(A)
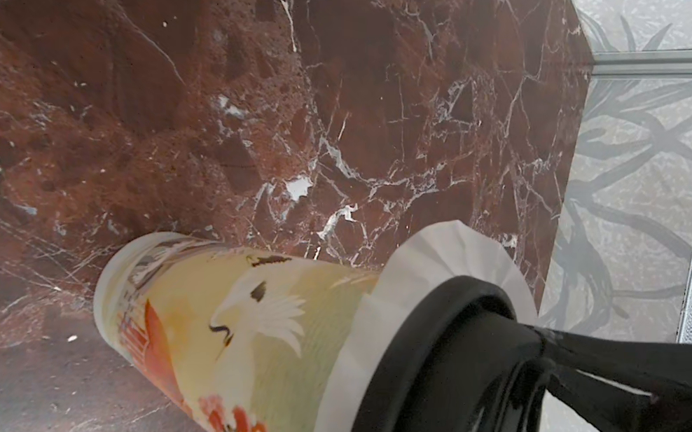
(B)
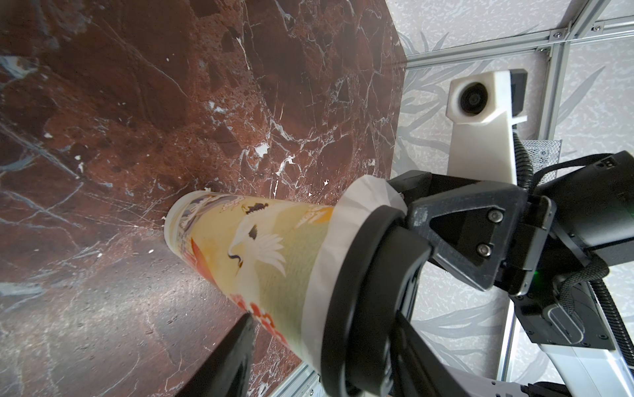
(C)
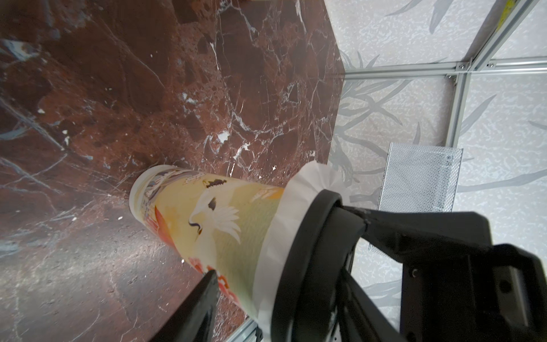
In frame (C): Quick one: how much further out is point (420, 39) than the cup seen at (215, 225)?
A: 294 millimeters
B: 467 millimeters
B

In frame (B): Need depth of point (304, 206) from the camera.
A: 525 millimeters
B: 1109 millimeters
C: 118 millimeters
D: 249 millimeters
C

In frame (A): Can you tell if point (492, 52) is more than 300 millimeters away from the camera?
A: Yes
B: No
A

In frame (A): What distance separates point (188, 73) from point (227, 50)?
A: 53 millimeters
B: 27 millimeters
B

